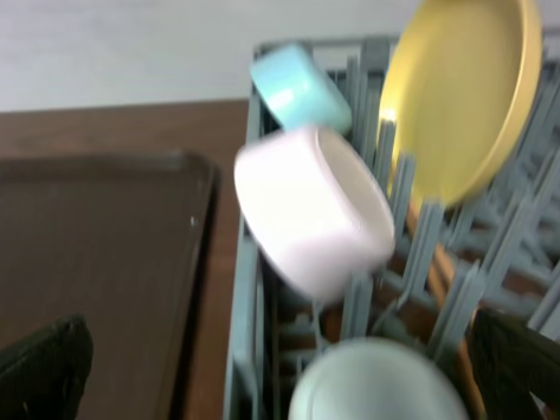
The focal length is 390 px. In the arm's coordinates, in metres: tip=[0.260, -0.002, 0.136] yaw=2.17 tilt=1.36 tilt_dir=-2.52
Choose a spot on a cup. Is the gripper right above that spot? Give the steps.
Cup: pixel (314, 205)
Where the gripper would land: below the picture
Error right in the picture ≈ 0.019 m
Error up in the picture ≈ 0.108 m
Picture right, in the arm's axes = (cos(yaw), sin(yaw)) = (cos(2.17), sin(2.17)) = (-0.564, 0.826)
Picture up, in the arm's axes = (-sin(yaw), cos(yaw)) = (-0.826, -0.564)
Move = error right × picture right + error up × picture up = 0.019 × (-0.564, 0.826) + 0.108 × (-0.826, -0.564) = (-0.100, -0.045) m
New position = tip + move = (0.260, -0.002) + (-0.100, -0.045) = (0.160, -0.047) m
Length of the move = √((-0.100)² + (-0.045)²) = 0.110 m
Lined up (within 0.02 m)? 0.110 ≥ 0.02, so no
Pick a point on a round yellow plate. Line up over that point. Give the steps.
Round yellow plate: pixel (467, 63)
Where the gripper would land: below the picture
Error right in the picture ≈ 0.148 m
Error up in the picture ≈ 0.249 m
Picture right, in the arm's axes = (cos(yaw), sin(yaw)) = (cos(2.17), sin(2.17)) = (-0.564, 0.826)
Picture up, in the arm's axes = (-sin(yaw), cos(yaw)) = (-0.826, -0.564)
Move = error right × picture right + error up × picture up = 0.148 × (-0.564, 0.826) + 0.249 × (-0.826, -0.564) = (-0.289, -0.018) m
New position = tip + move = (0.260, -0.002) + (-0.289, -0.018) = (-0.029, -0.020) m
Length of the move = √((-0.289)² + (-0.018)²) = 0.290 m
Already lined up (within 0.02 m)? 0.290 ≥ 0.02, so no
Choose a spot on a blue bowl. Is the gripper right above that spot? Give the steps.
Blue bowl: pixel (303, 98)
Where the gripper would land: below the picture
Error right in the picture ≈ 0.022 m
Error up in the picture ≈ 0.270 m
Picture right, in the arm's axes = (cos(yaw), sin(yaw)) = (cos(2.17), sin(2.17)) = (-0.564, 0.826)
Picture up, in the arm's axes = (-sin(yaw), cos(yaw)) = (-0.826, -0.564)
Move = error right × picture right + error up × picture up = 0.022 × (-0.564, 0.826) + 0.270 × (-0.826, -0.564) = (-0.235, -0.134) m
New position = tip + move = (0.260, -0.002) + (-0.235, -0.134) = (0.025, -0.136) m
Length of the move = √((-0.235)² + (-0.134)²) = 0.271 m
Lined up (within 0.02 m)? 0.271 ≥ 0.02, so no
